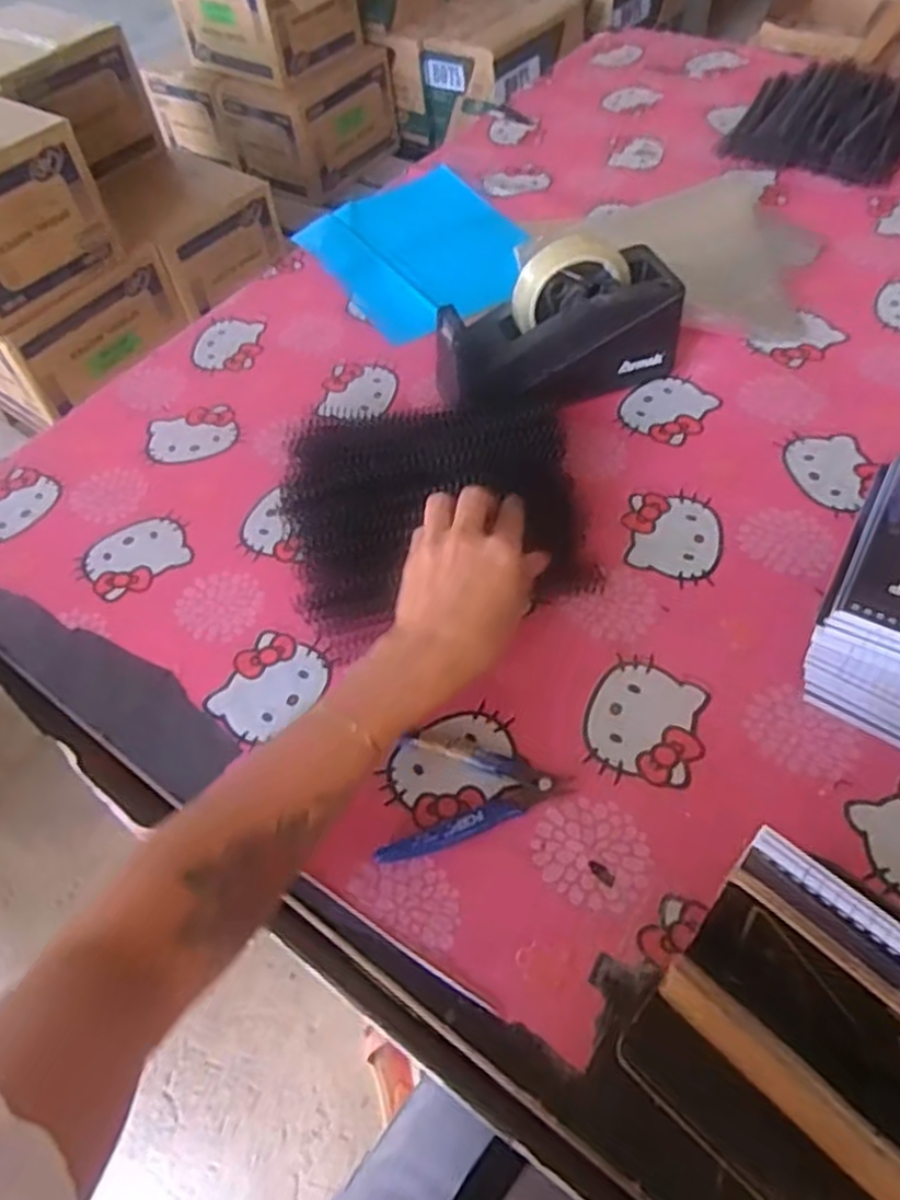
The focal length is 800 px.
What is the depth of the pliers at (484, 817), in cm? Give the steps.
Edges: (374, 858), (560, 779)
Actual span parallel to the image plane ≈ 12.0 cm
Span in pixels = √((560 − 374)² + (858 − 779)²) = 202 px
Distance = focal length × actual span / span in pixels = 800 × 12.0 / 202 = 47.5 cm
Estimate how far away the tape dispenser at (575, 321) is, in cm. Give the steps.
Edges: (436, 321), (681, 321)
Actual span parallel to the image plane ≈ 20.4 cm
Span in pixels = 681 − 436 = 245 px
Distance = focal length × actual span / span in pixels = 800 × 20.4 / 245 = 66.6 cm
